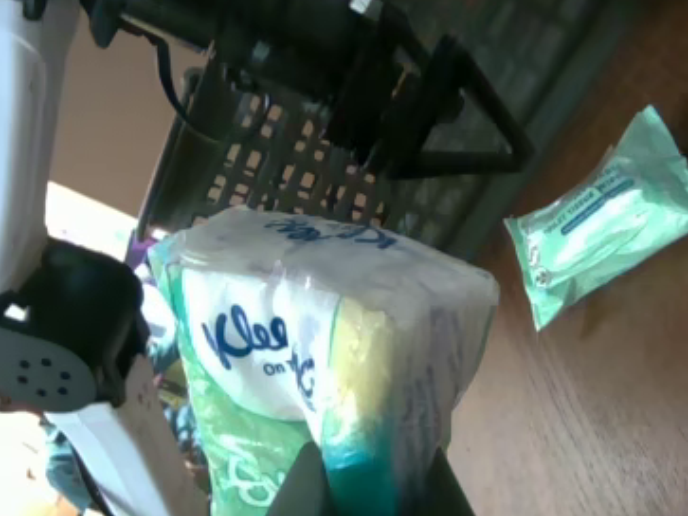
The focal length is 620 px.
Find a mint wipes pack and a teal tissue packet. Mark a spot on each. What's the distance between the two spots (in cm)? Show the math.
Mint wipes pack: at (334, 317), depth ≈ 8.0 cm
Teal tissue packet: at (643, 203), depth ≈ 31.8 cm
Offset across the image ≈ 15.0 cm
Depth offset = 31.8 − 8.0 = 23.8 cm
Total distance = √(offset across the image² + depth offset²) = √(15.0² + 23.8²) = 28.1 cm
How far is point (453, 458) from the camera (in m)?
0.449
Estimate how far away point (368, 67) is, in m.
0.275
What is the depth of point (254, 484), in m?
0.104
